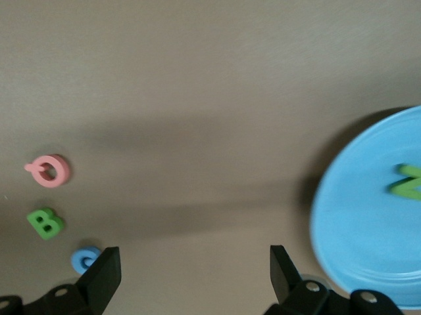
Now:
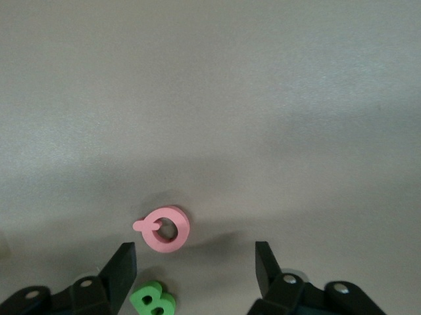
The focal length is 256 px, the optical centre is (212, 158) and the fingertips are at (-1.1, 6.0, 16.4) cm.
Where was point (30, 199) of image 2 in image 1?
out of view
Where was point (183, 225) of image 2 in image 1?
[60, 169]
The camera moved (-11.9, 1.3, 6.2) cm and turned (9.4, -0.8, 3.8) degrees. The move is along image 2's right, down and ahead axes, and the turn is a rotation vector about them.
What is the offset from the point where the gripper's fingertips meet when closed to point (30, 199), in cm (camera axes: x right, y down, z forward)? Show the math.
Same point in image 1: out of view, so can't triangulate
Estimated depth ≈ 18.7 cm
Right of the camera ≈ -13.5 cm
Down from the camera ≈ 3.0 cm
Offset = (right, down, depth) − fingertips = (-13.5, 3.0, 18.7) − (-1.1, 6.0, 16.4) = (-12.4, -3.0, 2.3) cm
Between the fingers? no
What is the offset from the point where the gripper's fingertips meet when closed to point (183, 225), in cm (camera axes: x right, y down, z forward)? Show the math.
Same point in image 1: (60, 169)
Lens distortion: small
Without the rotation = (60, 169) rotated by (-9.4, 0.8, -3.8) degrees = (64, 222)
Shift in x = 64 − 183 = -119 px
Pixels from centre = 64 − 212 = -148 px
Depth = (focal length × move right − pixels from centre × move ahead) ÷ shift = (256 × (-11.9) − (-148) × 6.2) ÷ (-119) = (-3046.4 − (-917.6)) ÷ (-119) = -2128.8 ÷ (-119) = 17.9 cm
Right of the camera = (x − centre x) × depth ÷ focal length = (183 − 212) × 17.9 ÷ 256 = -2.0 cm
Down from the camera = (y − centre y) × depth ÷ focal length = (225 − 158) × 17.9 ÷ 256 = 4.7 cm
Offset = (right, down, depth) − fingertips = (-2.0, 4.7, 17.9) − (-1.1, 6.0, 16.4) = (-0.9, -1.3, 1.5) cm
Between the fingers? no
